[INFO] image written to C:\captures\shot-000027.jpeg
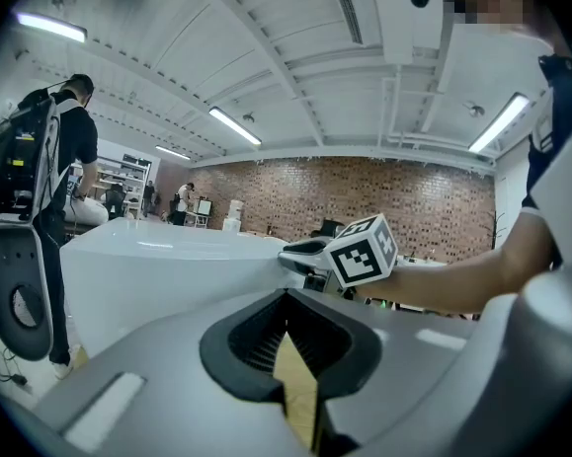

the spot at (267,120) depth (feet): 8.3
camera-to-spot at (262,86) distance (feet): 5.4
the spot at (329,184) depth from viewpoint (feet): 8.9
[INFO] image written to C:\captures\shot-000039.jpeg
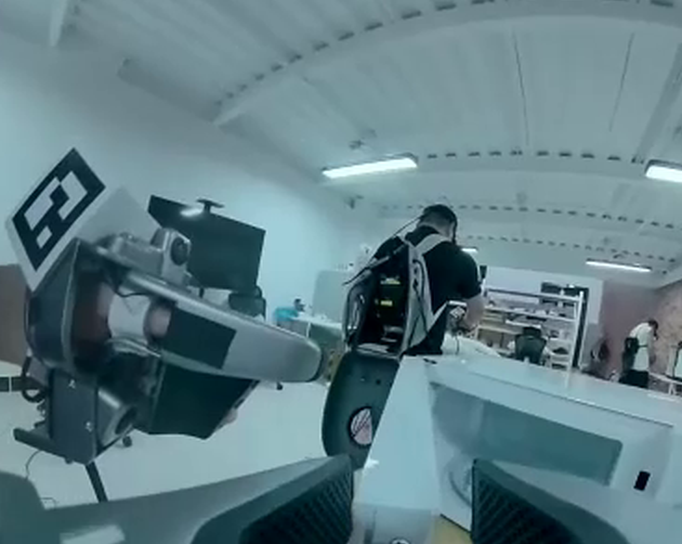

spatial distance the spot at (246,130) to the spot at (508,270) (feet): 14.3
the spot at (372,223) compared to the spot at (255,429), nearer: spot at (255,429)
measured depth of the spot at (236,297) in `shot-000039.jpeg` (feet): 10.6
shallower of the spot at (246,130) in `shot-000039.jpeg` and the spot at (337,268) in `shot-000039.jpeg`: spot at (246,130) in `shot-000039.jpeg`
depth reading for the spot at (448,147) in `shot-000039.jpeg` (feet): 9.7
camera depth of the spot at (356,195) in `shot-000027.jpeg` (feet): 8.1
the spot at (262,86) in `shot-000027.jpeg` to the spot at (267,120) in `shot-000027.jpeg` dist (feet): 2.8
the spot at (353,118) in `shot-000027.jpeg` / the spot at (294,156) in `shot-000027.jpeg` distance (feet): 4.7
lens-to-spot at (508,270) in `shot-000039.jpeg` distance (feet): 13.7
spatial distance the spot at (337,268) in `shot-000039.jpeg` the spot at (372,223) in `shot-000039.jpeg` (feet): 3.4
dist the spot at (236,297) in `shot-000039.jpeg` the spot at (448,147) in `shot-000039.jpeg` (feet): 9.5
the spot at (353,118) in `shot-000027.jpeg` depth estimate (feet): 6.6
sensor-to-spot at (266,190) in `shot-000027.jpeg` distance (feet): 11.2
